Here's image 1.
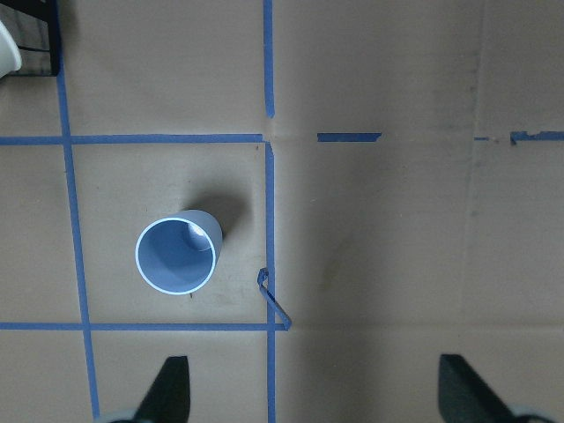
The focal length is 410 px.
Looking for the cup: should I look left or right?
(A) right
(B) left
B

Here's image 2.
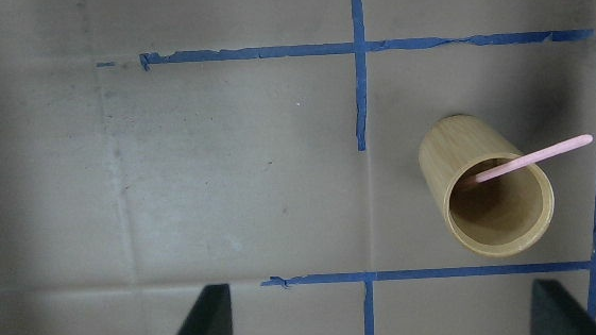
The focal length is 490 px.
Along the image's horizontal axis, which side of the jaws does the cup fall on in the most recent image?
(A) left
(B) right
B

